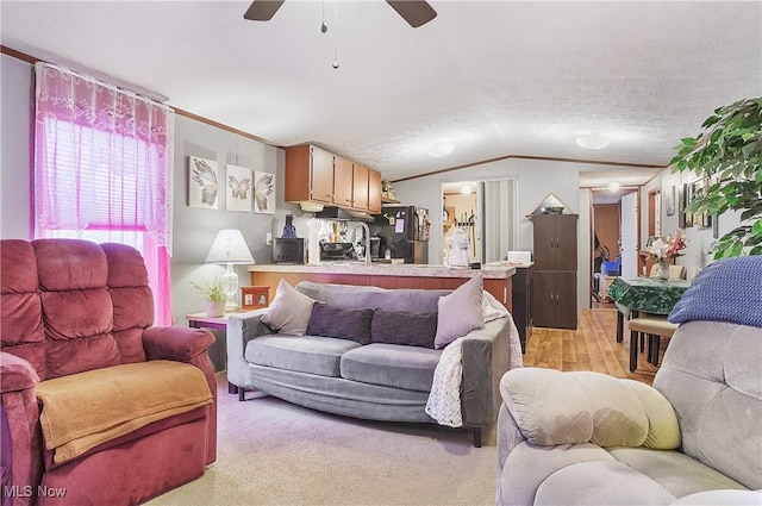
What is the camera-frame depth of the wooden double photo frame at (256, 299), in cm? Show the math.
Opposite edges: (240, 298), (269, 298)
Real size parallel to the image plane ≈ 25.9 cm
Size in pixels = 269 - 240 = 29 px
Focal length ≈ 430 px
Depth = focal length · real size / size in pixels = 430 · 25.9 / 29 = 384.0 cm
